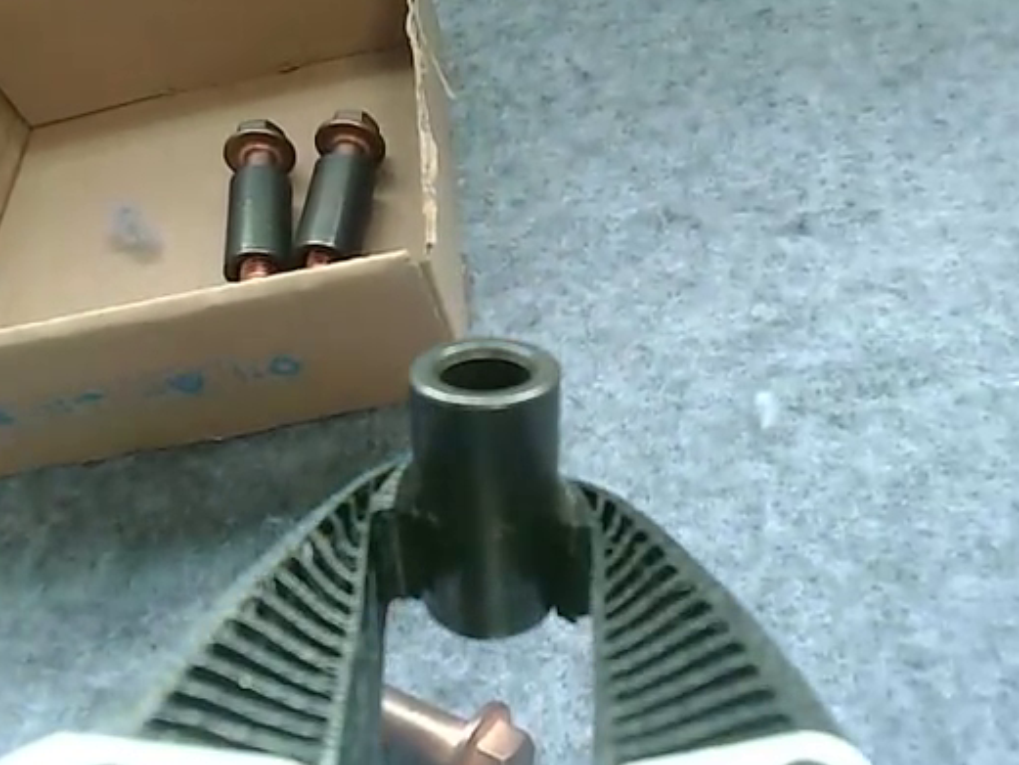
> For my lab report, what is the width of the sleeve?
20 mm
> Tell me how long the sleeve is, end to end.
37 mm
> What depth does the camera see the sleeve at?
98 mm
